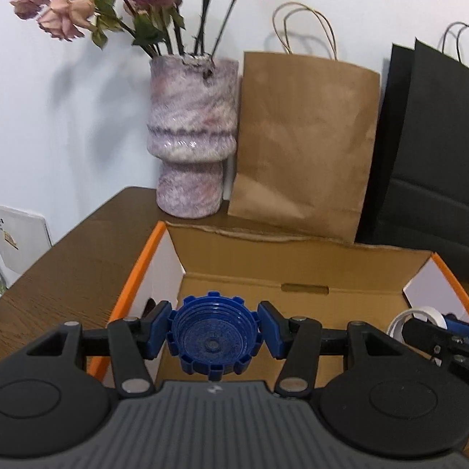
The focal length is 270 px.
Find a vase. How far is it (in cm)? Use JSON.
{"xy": [192, 126], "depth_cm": 32.8}
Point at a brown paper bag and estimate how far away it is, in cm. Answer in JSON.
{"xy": [308, 118], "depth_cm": 34.0}
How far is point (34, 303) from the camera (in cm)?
25.2
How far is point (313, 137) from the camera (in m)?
0.347
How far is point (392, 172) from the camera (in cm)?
29.6
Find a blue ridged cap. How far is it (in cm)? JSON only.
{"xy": [214, 334], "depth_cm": 13.9}
